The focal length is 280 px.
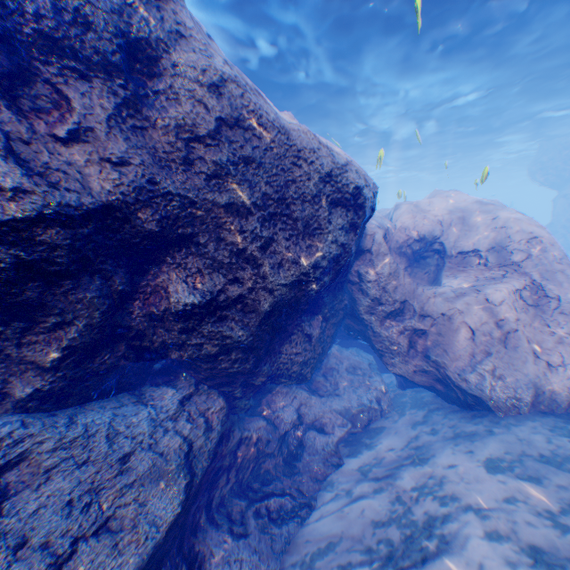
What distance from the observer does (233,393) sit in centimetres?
570

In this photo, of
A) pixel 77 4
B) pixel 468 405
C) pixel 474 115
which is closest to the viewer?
pixel 77 4

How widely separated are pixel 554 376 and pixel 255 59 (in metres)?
14.0

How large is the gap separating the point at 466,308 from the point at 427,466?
11.9ft

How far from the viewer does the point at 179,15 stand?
3.68m

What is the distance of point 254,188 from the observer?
4207 millimetres

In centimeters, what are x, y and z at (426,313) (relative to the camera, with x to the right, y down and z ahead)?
(351, 70, 709)

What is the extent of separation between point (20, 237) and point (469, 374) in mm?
7851

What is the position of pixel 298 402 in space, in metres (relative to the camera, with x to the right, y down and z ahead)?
(0.37, 3.13, 7.61)

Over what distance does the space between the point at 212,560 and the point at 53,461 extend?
110 inches

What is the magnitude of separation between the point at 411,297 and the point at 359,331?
1.76m

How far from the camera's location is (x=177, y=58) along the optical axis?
3.63 metres

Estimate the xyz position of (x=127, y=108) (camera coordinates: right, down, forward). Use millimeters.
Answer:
(-1911, -2149, 3465)

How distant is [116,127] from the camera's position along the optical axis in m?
3.35

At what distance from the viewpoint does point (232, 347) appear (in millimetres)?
4695

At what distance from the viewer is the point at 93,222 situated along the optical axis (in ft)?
10.1

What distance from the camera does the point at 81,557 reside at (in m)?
3.12

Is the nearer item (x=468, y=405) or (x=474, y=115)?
(x=468, y=405)

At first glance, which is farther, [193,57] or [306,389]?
[306,389]

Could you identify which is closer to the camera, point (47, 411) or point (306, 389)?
point (47, 411)

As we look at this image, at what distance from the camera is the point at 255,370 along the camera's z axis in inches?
214

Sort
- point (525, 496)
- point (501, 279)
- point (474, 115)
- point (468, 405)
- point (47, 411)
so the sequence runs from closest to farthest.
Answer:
point (47, 411)
point (525, 496)
point (468, 405)
point (501, 279)
point (474, 115)

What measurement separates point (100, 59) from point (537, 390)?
9368 mm
